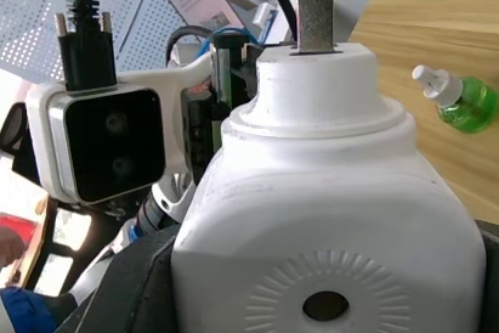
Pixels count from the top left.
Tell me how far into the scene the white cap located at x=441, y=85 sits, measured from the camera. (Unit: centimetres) ~38.9 cm
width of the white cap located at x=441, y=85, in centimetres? ~2.5 cm
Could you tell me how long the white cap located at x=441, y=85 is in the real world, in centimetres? ~4.6 cm
